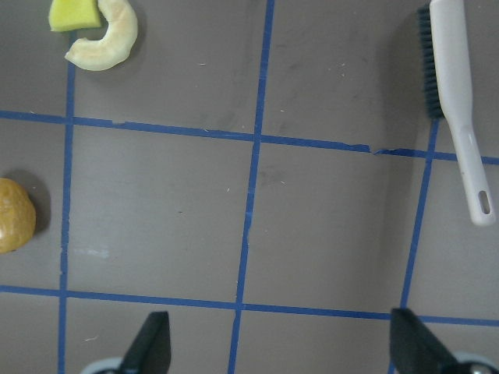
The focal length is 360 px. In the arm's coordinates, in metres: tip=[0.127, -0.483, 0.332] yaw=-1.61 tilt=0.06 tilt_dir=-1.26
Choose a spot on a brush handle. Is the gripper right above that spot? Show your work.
Brush handle: pixel (479, 196)
Going straight down, the gripper lands at: (249, 210)
Error right in the picture ≈ 0.268 m
Error up in the picture ≈ 0.020 m
Picture right, in the arm's axes = (cos(yaw), sin(yaw)) = (cos(-1.61), sin(-1.61)) = (-0.039, -0.999)
Picture up, in the arm's axes = (-sin(yaw), cos(yaw)) = (0.999, -0.039)
Move = error right · picture right + error up · picture up = 0.268 · (-0.039, -0.999) + 0.020 · (0.999, -0.039) = (0.010, -0.269) m
Goal = tip + move = (0.127, -0.483) + (0.010, -0.269) = (0.137, -0.752) m
Distance to move = √(0.010² + (-0.269)²) = 0.269 m
Lined up (within 0.02 m)? 0.269 ≥ 0.02, so no
